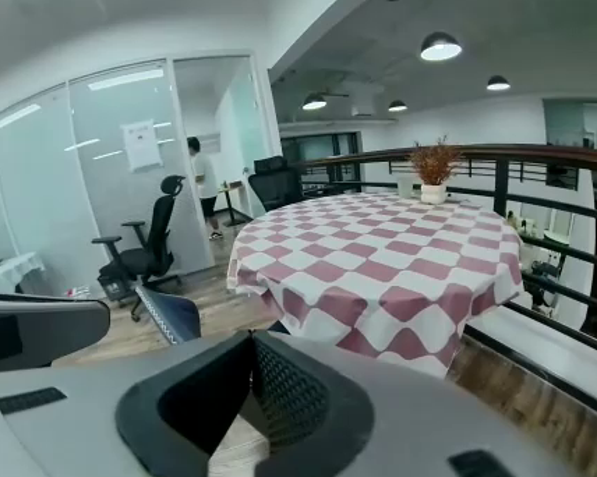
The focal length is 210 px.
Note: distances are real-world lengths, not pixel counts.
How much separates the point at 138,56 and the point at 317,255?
8.571ft

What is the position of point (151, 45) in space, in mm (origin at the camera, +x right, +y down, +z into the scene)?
(-1427, -2038, 1347)

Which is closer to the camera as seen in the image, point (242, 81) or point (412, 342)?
point (412, 342)

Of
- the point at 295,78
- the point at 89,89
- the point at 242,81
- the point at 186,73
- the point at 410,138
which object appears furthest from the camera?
the point at 410,138

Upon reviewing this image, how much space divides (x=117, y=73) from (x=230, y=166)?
285.9 centimetres

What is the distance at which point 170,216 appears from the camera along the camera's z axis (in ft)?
5.779

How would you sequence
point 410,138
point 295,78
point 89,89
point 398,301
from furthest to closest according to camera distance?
point 410,138 > point 295,78 > point 89,89 > point 398,301

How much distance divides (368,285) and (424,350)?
0.178 meters

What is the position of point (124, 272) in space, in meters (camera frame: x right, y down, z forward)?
(-1.320, 0.289, 1.284)

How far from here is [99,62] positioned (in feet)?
3.649

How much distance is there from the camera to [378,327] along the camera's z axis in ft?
1.250

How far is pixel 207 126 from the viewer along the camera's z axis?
3950 millimetres

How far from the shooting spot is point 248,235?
77.1 cm

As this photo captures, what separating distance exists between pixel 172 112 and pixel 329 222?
2.022m

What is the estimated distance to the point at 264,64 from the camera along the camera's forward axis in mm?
2013

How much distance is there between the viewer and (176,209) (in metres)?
1.924

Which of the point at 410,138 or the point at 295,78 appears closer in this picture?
the point at 295,78

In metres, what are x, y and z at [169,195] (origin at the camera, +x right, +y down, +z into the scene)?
(-0.981, -0.325, 1.403)

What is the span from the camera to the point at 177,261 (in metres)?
2.037

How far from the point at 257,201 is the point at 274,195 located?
1.217 metres

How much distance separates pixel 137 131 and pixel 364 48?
15.841ft

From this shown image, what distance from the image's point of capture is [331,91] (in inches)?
184.19
